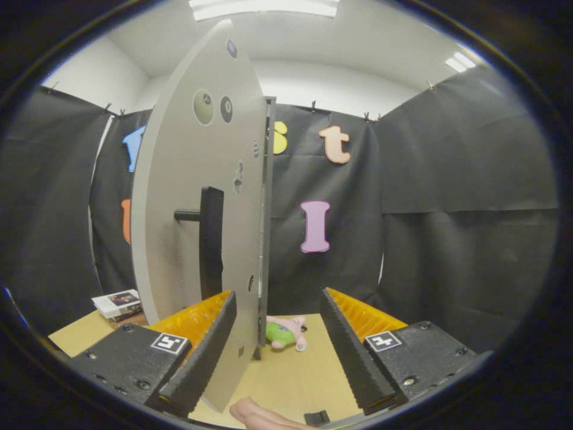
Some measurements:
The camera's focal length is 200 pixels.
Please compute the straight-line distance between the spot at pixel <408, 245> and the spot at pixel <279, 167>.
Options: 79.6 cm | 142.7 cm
79.6 cm
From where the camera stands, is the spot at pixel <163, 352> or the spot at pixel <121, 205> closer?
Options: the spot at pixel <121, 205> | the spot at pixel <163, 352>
the spot at pixel <163, 352>
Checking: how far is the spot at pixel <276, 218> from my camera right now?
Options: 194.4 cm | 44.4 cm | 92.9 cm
92.9 cm
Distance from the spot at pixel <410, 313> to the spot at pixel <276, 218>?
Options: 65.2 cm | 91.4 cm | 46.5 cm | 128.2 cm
91.4 cm
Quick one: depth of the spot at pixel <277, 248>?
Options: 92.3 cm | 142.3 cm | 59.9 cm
92.3 cm
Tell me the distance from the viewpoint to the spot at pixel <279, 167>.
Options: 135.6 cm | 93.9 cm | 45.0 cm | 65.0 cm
93.9 cm
